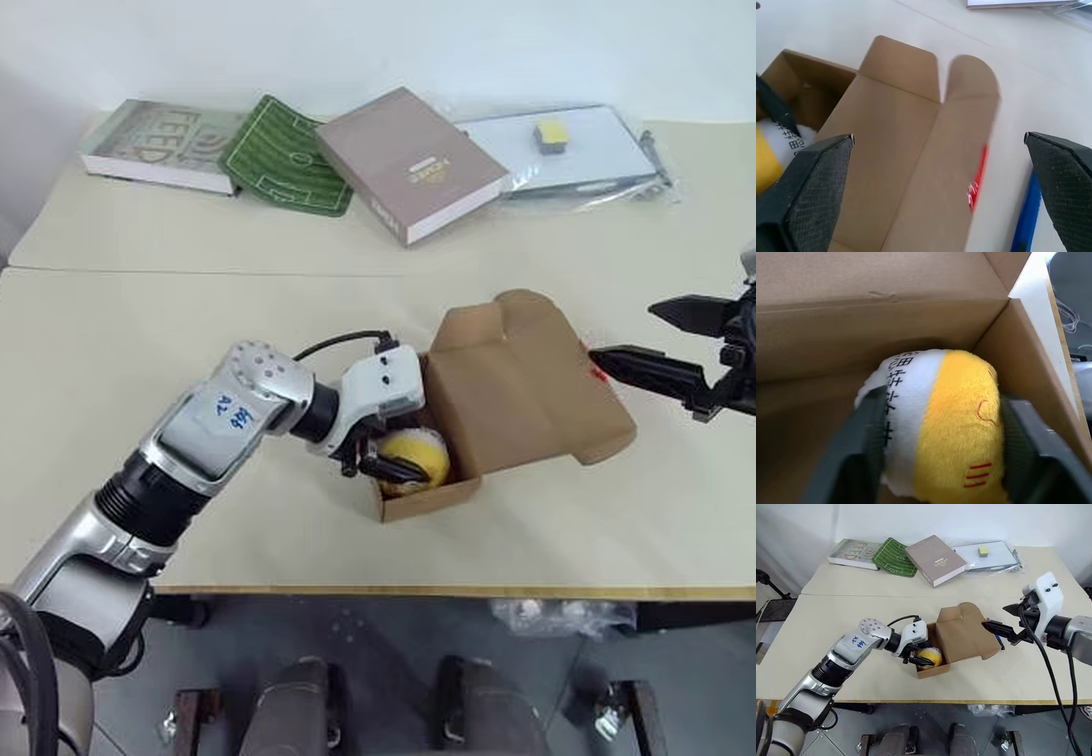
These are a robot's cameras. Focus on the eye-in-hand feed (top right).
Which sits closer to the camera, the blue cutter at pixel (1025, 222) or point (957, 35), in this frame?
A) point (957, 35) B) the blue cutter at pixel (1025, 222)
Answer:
B)
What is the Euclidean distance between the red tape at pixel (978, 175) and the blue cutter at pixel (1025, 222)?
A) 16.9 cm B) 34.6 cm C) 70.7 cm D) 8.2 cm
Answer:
D)
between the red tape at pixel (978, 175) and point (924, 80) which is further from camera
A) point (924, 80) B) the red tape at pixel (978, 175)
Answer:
A)
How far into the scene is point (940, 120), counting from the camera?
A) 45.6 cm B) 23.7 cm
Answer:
B)
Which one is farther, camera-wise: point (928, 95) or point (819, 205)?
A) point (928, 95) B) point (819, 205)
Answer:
A)
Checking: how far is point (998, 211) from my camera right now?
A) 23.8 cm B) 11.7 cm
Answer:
A)
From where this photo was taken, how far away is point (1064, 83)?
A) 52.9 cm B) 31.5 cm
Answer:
B)
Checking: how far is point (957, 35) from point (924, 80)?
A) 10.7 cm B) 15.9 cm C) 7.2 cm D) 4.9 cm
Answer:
B)
